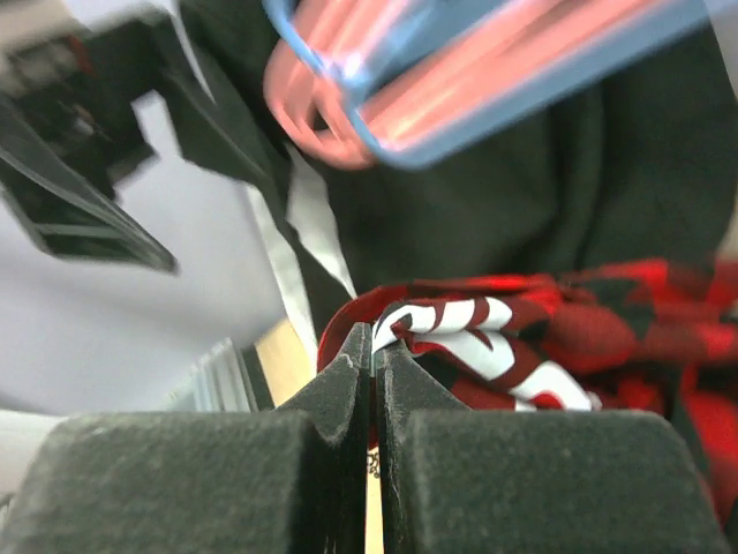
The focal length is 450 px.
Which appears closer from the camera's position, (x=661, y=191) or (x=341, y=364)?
(x=341, y=364)

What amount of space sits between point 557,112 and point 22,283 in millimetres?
684

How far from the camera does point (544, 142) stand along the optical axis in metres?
0.464

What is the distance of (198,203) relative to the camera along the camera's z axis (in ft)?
2.107

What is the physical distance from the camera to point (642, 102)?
450 mm

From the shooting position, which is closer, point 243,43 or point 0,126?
point 0,126

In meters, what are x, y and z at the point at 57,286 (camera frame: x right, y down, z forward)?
(-0.435, 0.005, 0.609)

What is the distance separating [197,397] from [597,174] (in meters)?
0.654

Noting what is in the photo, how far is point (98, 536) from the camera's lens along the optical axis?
2.9cm

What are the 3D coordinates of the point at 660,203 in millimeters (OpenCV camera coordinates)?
(285, -80, 450)

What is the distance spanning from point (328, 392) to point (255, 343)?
70.5cm

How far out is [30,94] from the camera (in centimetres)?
24.0

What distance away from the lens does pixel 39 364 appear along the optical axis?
649 mm

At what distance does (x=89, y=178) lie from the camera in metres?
0.276

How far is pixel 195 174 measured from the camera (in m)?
0.621

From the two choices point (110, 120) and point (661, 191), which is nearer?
point (110, 120)

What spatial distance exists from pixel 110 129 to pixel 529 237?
1.279 ft
